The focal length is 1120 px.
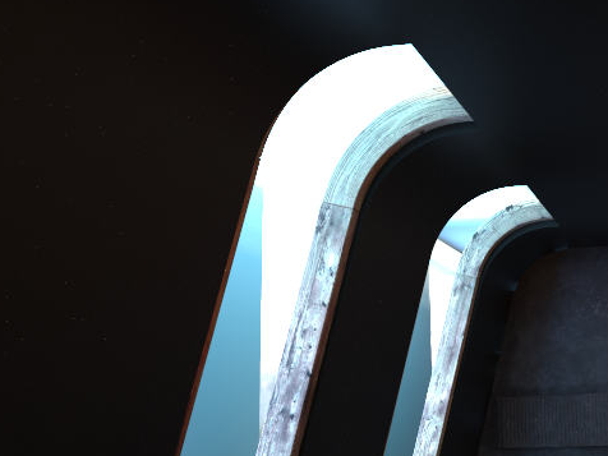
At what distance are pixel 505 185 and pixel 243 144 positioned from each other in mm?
3182

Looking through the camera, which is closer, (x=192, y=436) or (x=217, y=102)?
(x=217, y=102)

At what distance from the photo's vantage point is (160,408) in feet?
13.9

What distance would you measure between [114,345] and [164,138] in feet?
2.28

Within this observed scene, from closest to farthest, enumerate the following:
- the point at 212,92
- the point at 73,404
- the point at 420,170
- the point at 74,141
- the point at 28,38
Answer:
the point at 28,38
the point at 74,141
the point at 73,404
the point at 212,92
the point at 420,170

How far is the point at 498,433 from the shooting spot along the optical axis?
10.3 metres

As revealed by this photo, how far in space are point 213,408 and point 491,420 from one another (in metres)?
4.07

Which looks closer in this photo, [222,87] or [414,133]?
[222,87]

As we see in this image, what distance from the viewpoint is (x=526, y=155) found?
20.7 ft

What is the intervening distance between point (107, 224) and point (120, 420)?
2.49ft

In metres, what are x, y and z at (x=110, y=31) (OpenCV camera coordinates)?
(-0.57, -0.58, 3.35)

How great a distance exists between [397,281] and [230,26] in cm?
320

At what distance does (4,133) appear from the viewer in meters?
3.05

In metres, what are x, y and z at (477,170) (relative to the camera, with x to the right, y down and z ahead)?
(1.03, -0.34, 6.65)

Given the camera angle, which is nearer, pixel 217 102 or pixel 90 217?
pixel 90 217

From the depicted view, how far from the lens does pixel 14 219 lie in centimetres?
318

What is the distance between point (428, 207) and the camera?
22.3 feet

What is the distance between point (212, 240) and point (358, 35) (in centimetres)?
95

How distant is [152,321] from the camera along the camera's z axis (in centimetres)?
404

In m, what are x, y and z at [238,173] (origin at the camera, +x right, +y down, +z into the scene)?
(-0.25, -0.21, 4.39)

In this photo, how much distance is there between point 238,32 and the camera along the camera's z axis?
387 cm

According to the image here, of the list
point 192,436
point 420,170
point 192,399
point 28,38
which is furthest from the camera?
point 192,436

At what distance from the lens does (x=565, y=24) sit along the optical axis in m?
4.11
